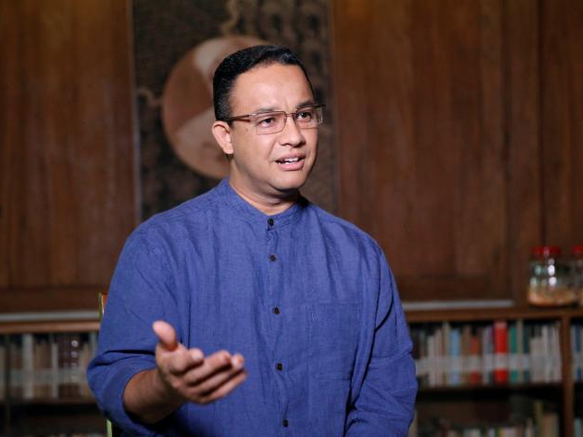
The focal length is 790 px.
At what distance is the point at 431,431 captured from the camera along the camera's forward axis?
354 centimetres

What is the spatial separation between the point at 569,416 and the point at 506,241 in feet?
2.83

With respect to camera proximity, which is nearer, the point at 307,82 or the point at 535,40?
the point at 307,82

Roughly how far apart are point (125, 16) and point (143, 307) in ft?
7.21

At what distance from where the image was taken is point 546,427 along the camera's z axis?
3517 millimetres

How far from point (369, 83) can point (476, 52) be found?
0.55 meters

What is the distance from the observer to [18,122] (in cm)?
358

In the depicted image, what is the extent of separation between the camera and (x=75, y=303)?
11.9 ft

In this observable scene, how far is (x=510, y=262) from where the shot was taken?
3809 mm

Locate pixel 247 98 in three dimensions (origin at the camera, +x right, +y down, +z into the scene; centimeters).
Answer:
(-11, -29, 188)

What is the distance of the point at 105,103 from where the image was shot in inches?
142

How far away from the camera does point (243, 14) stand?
3657 mm

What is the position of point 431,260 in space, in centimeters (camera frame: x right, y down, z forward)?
(68, 20, 381)

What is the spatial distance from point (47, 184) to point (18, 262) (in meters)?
0.38

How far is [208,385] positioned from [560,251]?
2.58 meters

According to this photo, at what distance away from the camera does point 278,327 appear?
1.89 meters

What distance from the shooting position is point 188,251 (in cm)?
189

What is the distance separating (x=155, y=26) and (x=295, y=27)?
0.65m

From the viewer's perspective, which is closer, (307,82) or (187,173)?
(307,82)

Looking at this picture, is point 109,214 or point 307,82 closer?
point 307,82

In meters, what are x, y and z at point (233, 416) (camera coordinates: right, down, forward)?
(-0.14, 0.46, 1.83)
